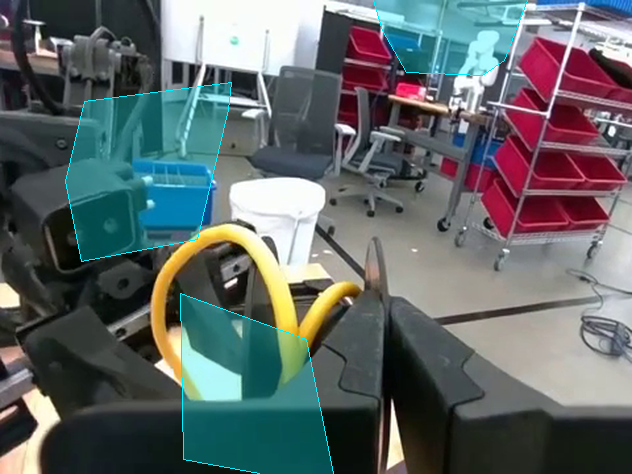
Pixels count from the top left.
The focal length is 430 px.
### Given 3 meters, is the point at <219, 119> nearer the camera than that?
No.

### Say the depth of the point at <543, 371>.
About 1.94 meters.

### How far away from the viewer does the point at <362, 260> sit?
About 2.83 meters.

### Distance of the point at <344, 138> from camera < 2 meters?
No.

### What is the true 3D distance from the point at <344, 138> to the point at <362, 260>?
About 0.92 meters.

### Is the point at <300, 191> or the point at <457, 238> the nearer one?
The point at <300, 191>.

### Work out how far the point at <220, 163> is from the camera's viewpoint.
About 4.15 meters.

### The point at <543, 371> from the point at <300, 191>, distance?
About 1.42 meters.

